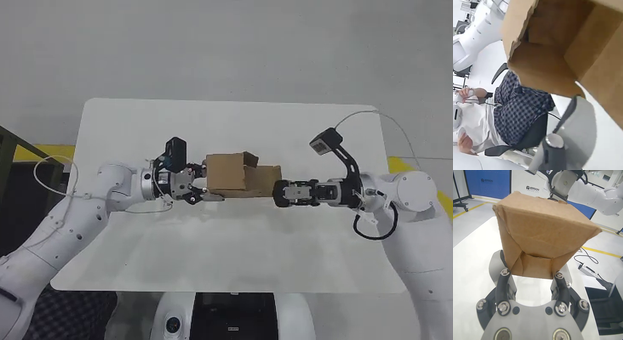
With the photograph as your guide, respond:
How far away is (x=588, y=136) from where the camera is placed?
9.8 centimetres

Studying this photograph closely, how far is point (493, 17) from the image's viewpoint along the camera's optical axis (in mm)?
394

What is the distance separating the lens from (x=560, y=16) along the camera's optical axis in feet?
0.675

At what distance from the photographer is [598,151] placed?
37.6 cm

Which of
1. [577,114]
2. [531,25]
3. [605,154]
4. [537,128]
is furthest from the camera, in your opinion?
[537,128]

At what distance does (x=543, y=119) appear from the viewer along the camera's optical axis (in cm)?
82.4

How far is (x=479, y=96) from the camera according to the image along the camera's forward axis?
0.996 metres

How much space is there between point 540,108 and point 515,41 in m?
0.675

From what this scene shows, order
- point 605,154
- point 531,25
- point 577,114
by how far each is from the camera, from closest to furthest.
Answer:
point 577,114
point 531,25
point 605,154

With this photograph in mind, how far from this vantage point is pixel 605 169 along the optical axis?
1.156 feet

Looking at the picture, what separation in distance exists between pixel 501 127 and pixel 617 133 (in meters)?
0.645

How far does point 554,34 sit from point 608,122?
238 millimetres

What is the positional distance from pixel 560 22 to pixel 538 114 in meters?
0.638

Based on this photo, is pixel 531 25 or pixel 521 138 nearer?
pixel 531 25

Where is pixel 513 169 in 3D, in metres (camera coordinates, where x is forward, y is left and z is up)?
(0.474, 0.068, -0.249)

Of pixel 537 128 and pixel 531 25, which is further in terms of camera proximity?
pixel 537 128

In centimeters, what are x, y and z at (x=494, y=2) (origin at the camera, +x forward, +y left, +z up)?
(37.2, 9.7, 19.0)

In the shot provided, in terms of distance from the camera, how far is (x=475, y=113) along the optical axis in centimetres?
94.2

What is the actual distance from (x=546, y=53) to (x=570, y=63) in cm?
3.0

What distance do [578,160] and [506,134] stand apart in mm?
838

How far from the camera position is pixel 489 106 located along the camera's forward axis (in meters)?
0.952

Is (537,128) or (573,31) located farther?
(537,128)

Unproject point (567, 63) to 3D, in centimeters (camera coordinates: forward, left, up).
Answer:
(21.8, -3.3, 2.6)
